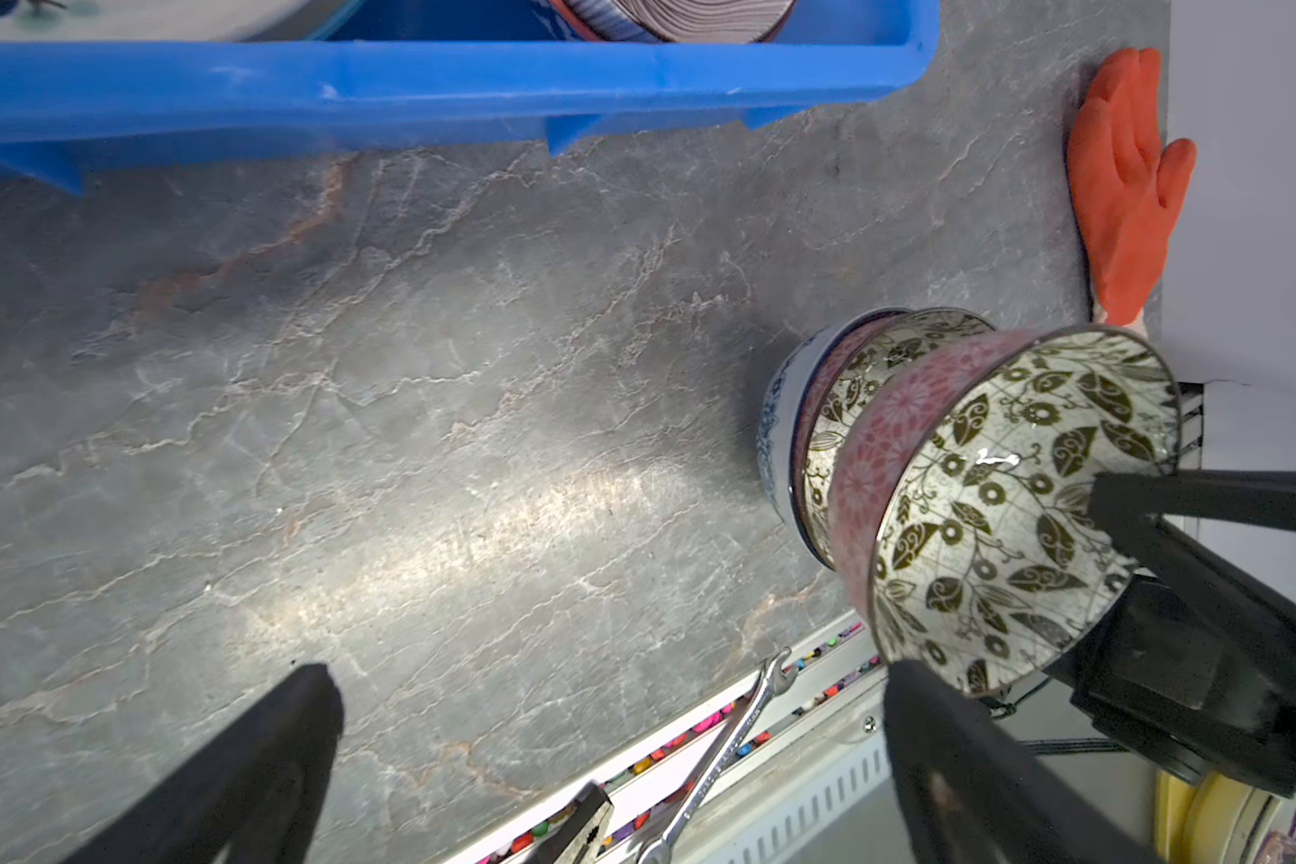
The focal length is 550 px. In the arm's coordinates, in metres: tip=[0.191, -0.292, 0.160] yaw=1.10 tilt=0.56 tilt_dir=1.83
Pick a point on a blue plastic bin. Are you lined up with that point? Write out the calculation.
Blue plastic bin: at (439, 65)
Going straight down, the gripper lands at: (440, 479)
Offset right in the picture ≈ -0.014 m
Offset up in the picture ≈ 0.112 m
Picture right, in the arm's axes = (cos(yaw), sin(yaw)) = (cos(1.10), sin(1.10)) = (0.454, 0.891)
Picture up, in the arm's axes = (-sin(yaw), cos(yaw)) = (-0.891, 0.454)
Move = offset right × picture right + offset up × picture up = -0.014 × (0.454, 0.891) + 0.112 × (-0.891, 0.454) = (-0.106, 0.038) m
New position = tip + move = (0.191, -0.292) + (-0.106, 0.038) = (0.085, -0.254) m
Length of the move = √((-0.106)² + 0.038²) = 0.113 m
Lined up (within 0.02 m)? 0.113 ≥ 0.02, so no
